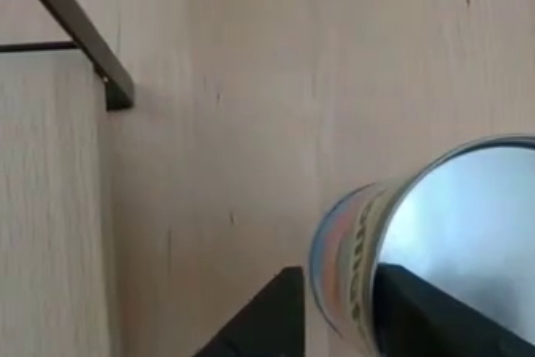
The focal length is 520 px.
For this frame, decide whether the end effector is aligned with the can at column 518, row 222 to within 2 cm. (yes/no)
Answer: No.
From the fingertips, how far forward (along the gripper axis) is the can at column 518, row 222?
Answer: 0.2 in.
